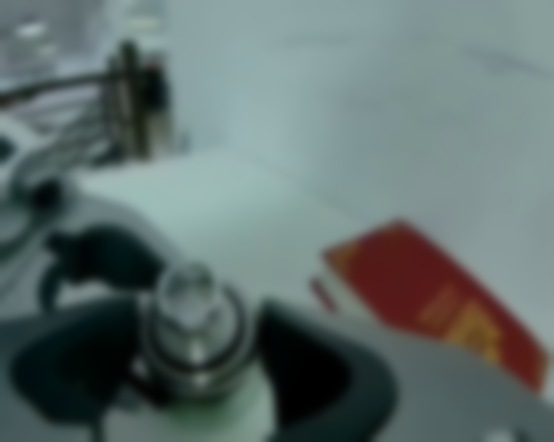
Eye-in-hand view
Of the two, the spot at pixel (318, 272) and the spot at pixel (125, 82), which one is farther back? The spot at pixel (125, 82)
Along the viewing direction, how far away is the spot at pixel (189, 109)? 71.2 cm
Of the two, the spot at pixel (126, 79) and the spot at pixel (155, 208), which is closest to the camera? The spot at pixel (155, 208)
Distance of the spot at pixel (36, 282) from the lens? 5.9 cm
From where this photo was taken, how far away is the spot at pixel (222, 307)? 8.4 cm
